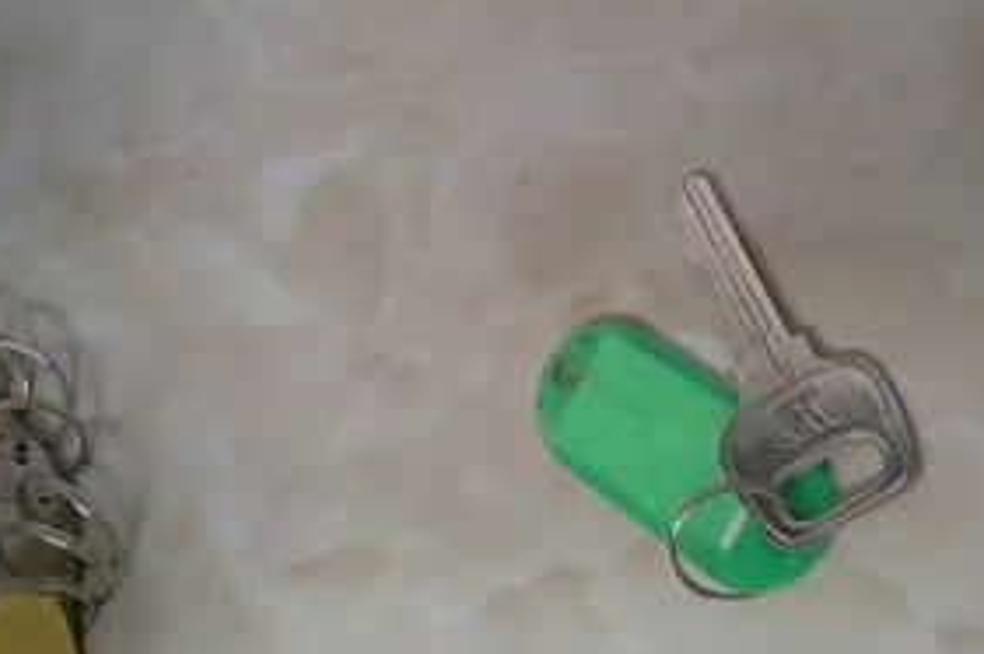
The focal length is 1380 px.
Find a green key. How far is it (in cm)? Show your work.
Location: (632, 410)
Edge pixels: (636, 519), (734, 396)
Span in the image = sqrt((734 - 636)^2 + (519 - 396)^2) = 157 px
Physical span ≈ 2.3 cm
Depth = focal length * physical span / span in the image = 1380 * 2.3 / 157 = 20.2 cm
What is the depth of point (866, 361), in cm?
18.2
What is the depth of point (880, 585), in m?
0.178
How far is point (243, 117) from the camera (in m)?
0.242
